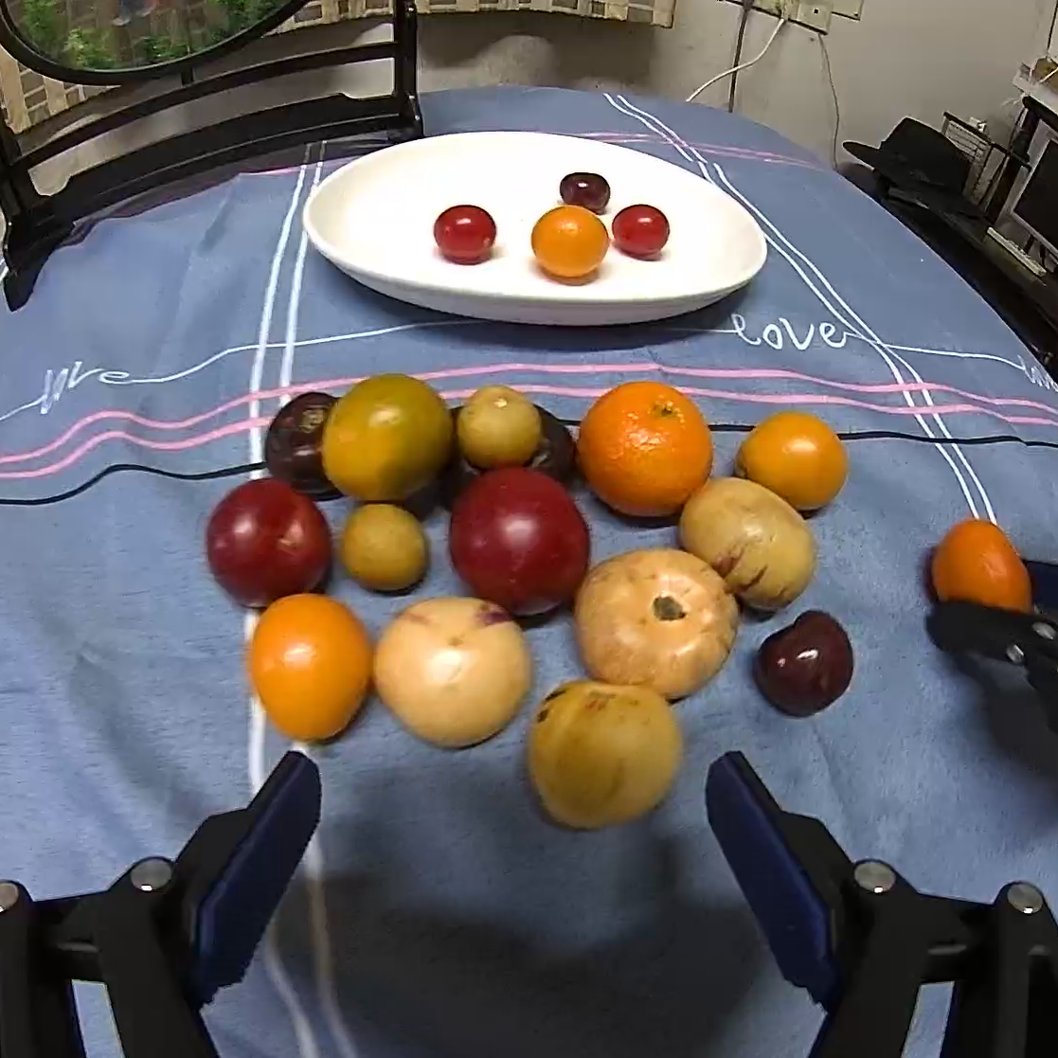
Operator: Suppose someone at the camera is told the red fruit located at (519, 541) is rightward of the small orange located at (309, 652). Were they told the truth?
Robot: Yes.
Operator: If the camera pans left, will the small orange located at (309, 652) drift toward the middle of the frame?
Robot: Yes.
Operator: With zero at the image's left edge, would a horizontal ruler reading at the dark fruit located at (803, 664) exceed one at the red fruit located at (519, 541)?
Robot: Yes.
